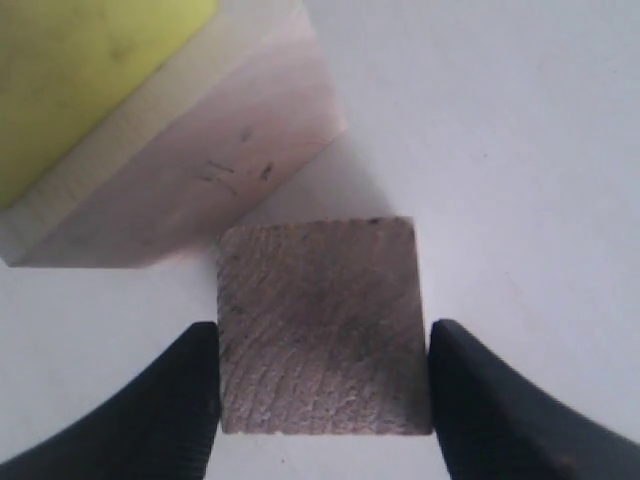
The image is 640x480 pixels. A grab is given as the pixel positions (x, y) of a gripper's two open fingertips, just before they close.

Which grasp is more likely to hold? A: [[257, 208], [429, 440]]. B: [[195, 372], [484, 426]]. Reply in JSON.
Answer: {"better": "B", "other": "blocked"}

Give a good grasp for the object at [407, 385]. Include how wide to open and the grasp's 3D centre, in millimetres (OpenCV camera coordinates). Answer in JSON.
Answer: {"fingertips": [[382, 193], [384, 444]], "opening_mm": 71, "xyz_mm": [19, 27, 142]}

